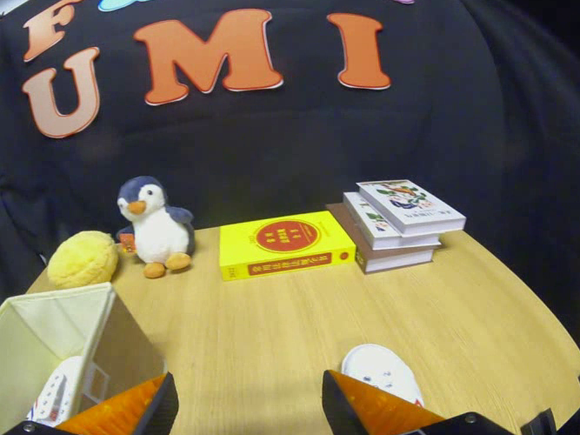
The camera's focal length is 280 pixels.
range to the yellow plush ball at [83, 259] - 45.8 centimetres
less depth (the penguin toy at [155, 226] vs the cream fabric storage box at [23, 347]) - the cream fabric storage box
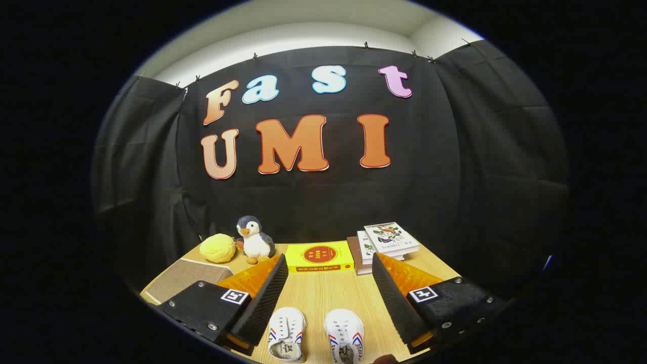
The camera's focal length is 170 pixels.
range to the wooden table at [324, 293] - 38.7 centimetres
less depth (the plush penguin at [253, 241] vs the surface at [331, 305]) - the surface at [331, 305]
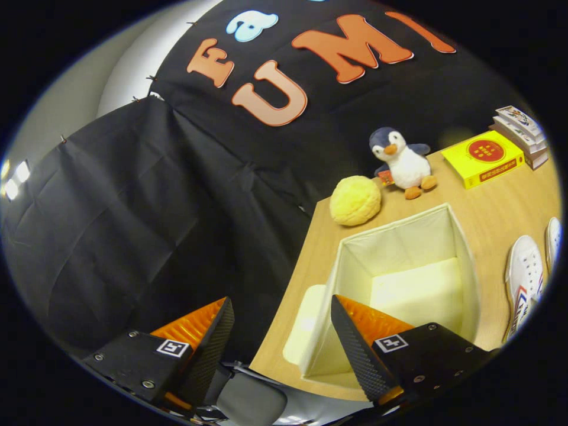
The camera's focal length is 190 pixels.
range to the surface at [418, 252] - 28.1 centimetres
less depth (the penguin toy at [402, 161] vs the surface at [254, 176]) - the penguin toy at [402, 161]
